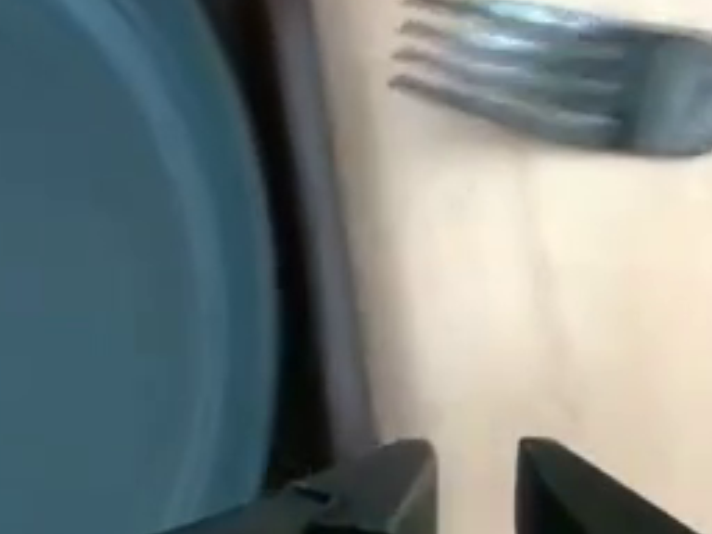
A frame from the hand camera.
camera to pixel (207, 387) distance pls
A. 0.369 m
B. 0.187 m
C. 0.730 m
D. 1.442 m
B
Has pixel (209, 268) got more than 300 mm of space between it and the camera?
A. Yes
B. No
B
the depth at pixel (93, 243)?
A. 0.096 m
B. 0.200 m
B
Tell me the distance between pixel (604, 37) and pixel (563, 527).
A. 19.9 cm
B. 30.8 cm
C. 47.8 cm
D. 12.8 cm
D
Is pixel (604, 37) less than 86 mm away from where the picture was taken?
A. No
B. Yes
A
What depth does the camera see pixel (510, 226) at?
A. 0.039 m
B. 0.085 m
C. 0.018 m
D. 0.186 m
D
